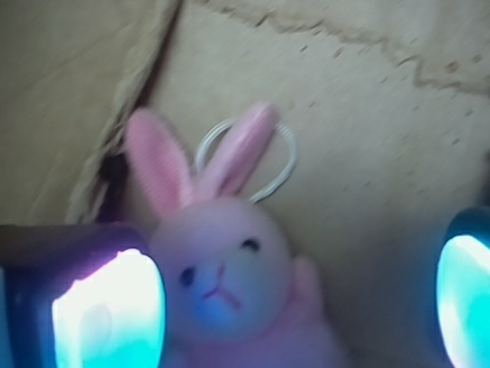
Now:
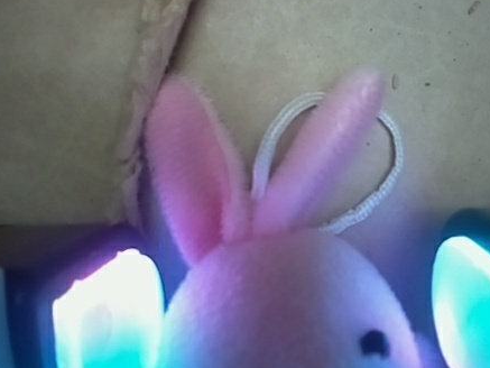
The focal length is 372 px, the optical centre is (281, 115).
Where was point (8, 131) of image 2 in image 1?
[63, 154]
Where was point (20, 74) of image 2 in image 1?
[68, 120]
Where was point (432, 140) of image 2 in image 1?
[316, 140]
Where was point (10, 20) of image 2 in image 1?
[60, 90]
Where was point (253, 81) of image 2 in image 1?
[201, 113]
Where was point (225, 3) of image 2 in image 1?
[182, 68]
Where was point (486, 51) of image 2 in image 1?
[348, 79]
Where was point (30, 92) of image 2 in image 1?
[74, 130]
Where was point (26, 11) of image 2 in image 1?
[69, 84]
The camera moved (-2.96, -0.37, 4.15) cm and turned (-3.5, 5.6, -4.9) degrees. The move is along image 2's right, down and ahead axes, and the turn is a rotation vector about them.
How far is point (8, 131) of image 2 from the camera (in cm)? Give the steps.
In image 1: (63, 154)
Lens distortion: too large to triangulate
Depth by eye ~ 6.4 cm
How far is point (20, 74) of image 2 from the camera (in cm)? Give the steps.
In image 1: (68, 120)
Lens distortion: too large to triangulate
Depth by eye ~ 6.4 cm
